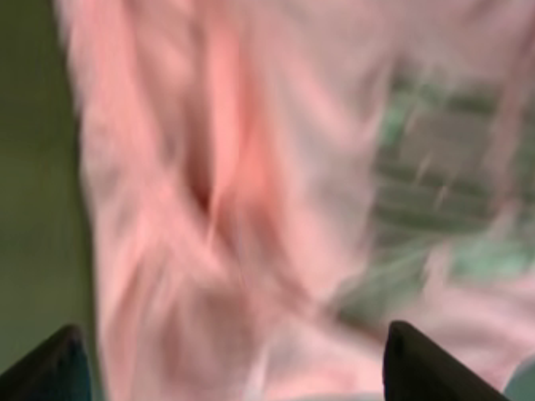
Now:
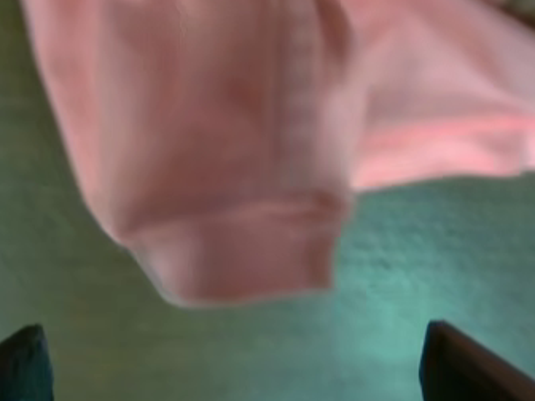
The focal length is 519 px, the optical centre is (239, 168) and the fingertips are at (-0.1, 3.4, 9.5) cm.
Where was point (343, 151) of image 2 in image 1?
[254, 399]
